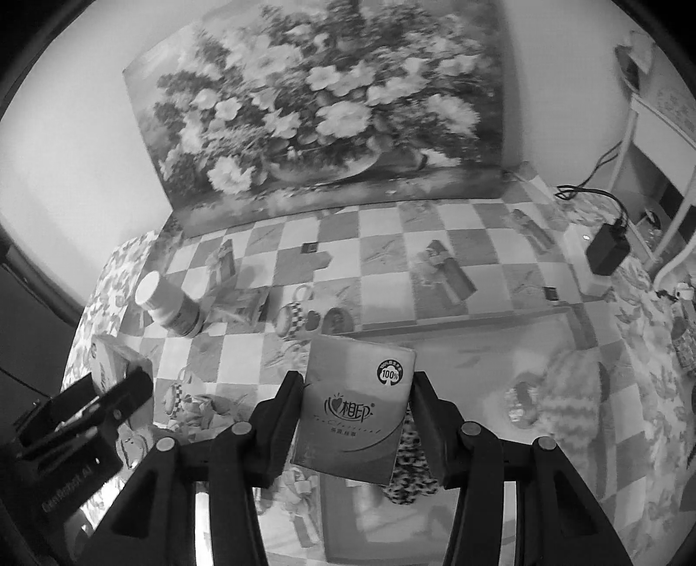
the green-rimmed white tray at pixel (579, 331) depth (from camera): 223 millimeters.
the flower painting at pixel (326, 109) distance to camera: 300 millimeters.
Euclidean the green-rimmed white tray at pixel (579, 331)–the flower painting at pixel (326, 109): 432 millimeters.
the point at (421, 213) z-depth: 384 millimeters.
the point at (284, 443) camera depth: 88 millimeters.
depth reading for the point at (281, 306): 339 millimeters.
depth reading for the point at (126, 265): 482 millimeters.
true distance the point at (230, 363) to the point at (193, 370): 63 millimeters.
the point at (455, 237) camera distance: 346 millimeters.
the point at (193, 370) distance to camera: 312 millimeters.
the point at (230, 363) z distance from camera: 310 millimeters.
